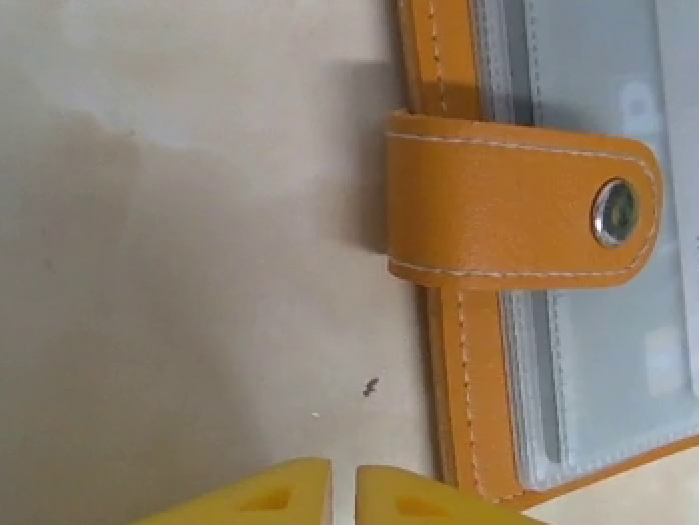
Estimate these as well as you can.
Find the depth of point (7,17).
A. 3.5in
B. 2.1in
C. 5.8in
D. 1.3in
A. 3.5in
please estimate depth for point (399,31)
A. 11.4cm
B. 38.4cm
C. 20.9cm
A. 11.4cm
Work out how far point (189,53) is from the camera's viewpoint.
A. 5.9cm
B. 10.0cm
B. 10.0cm
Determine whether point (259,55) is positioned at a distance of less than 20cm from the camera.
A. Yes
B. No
A. Yes
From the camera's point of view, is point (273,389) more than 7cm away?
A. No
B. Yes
B. Yes
